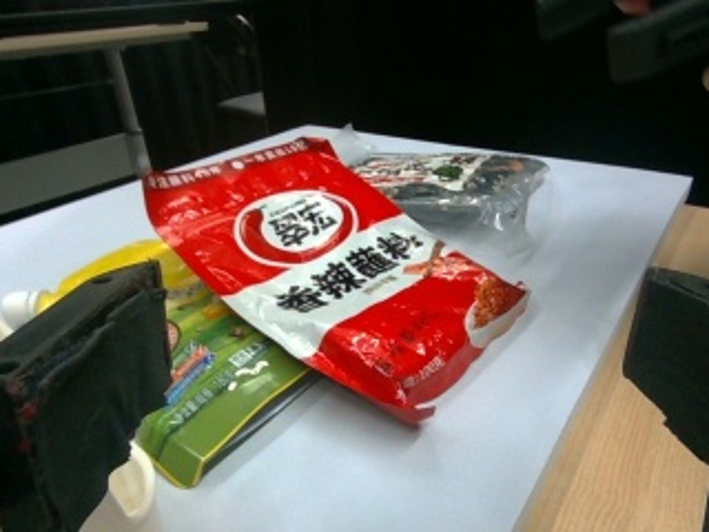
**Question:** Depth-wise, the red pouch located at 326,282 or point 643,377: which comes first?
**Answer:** point 643,377

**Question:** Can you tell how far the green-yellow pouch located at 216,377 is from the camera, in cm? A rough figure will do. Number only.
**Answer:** 22

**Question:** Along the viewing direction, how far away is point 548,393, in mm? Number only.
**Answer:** 231

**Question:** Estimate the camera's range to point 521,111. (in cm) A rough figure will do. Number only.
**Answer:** 87

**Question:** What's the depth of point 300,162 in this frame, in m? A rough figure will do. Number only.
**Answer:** 0.35

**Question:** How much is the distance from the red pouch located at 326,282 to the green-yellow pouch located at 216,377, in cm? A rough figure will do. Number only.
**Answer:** 8

